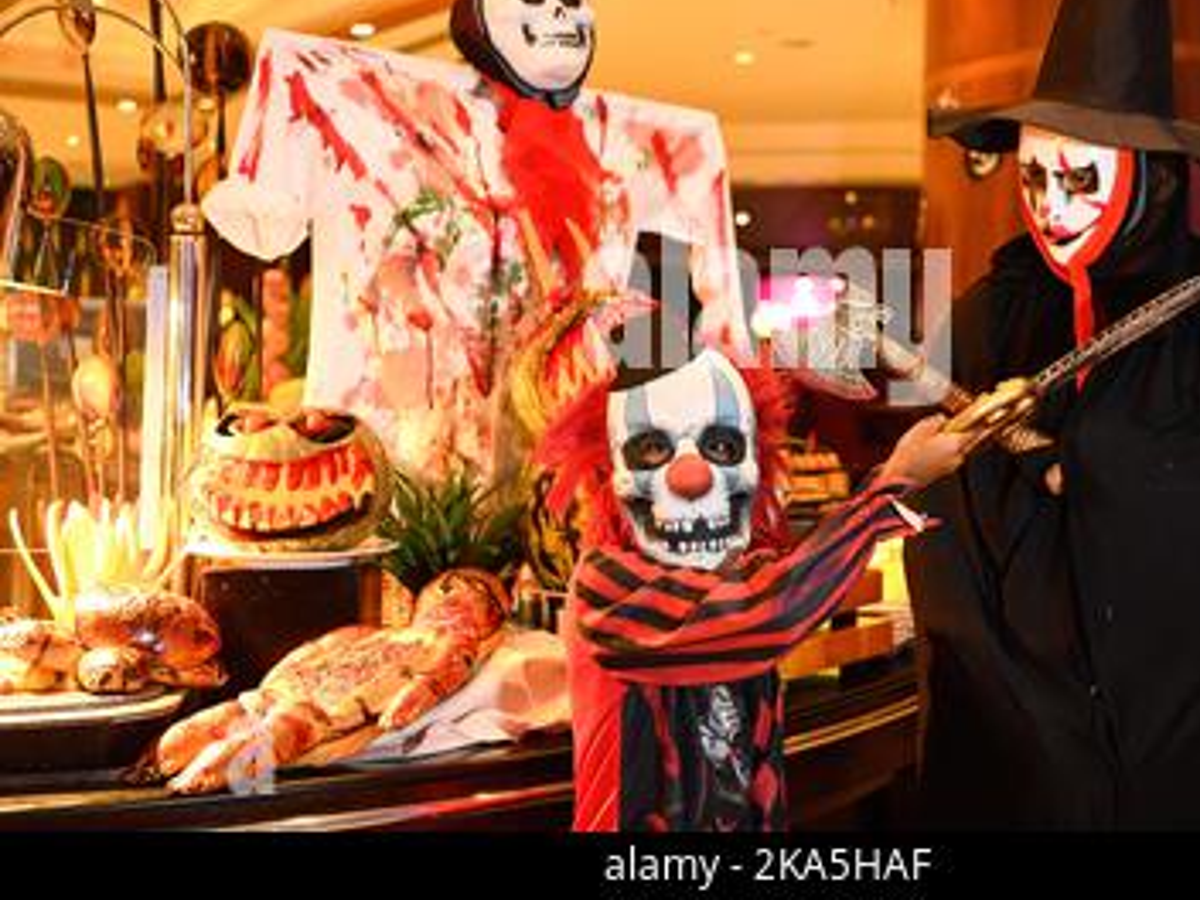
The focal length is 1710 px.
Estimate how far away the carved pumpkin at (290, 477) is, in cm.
228.5
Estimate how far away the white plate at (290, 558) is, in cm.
226.4
